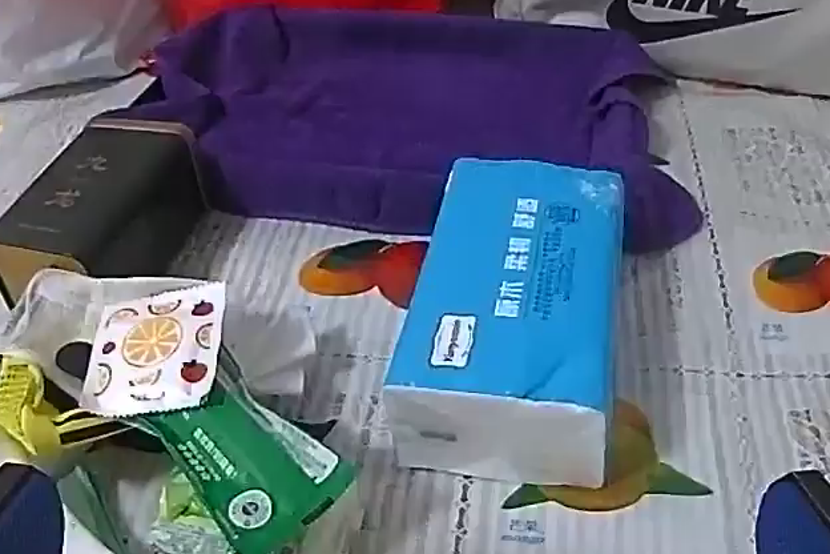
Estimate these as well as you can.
toward the green packet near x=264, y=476, the camera-relative depth direction for the purple cloth near x=323, y=116: closer
Since the purple cloth near x=323, y=116 won't move, the blue tissue pack must go to the left in the image to meet it.
The green packet is the target; the vertical direction the dark box near x=116, y=200 needs to travel in the image is down.
In the camera's frame, moving the blue tissue pack near x=500, y=380 to where the dark box near x=116, y=200 is takes 18.9 centimeters to the left, 7.4 centimeters up and 10.4 centimeters forward.
